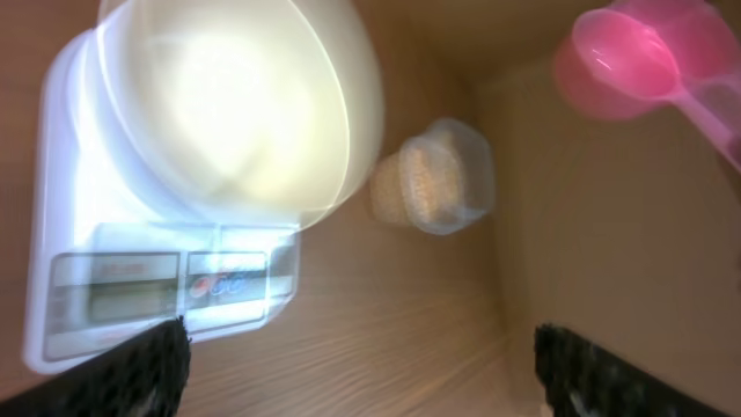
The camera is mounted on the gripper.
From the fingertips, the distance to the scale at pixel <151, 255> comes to 191 mm.
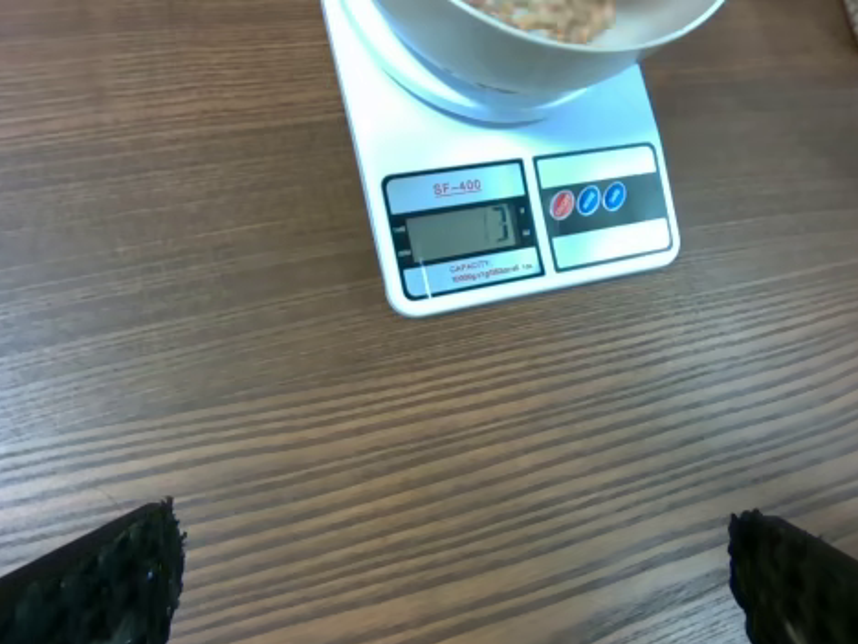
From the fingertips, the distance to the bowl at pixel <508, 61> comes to 174 mm.
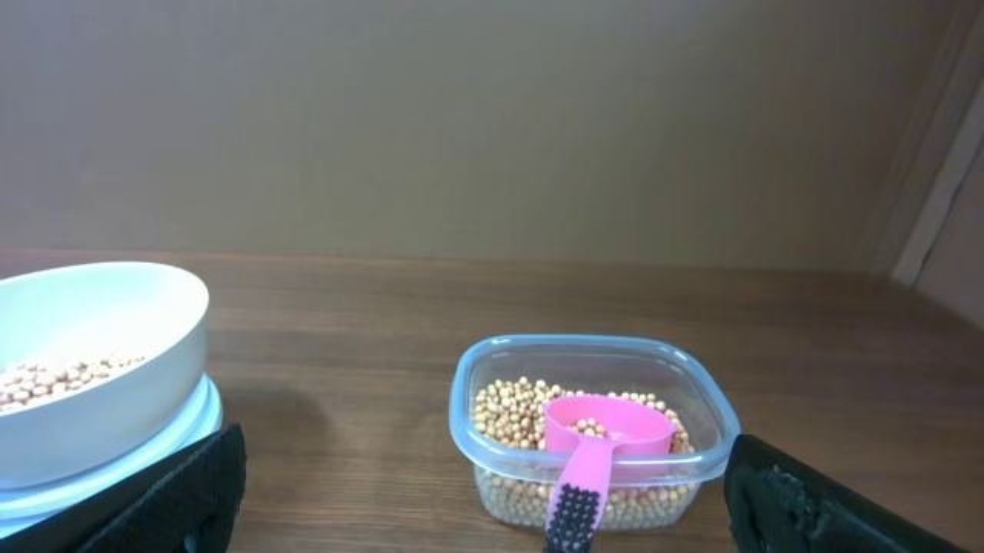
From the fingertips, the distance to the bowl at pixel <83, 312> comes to 379 mm.
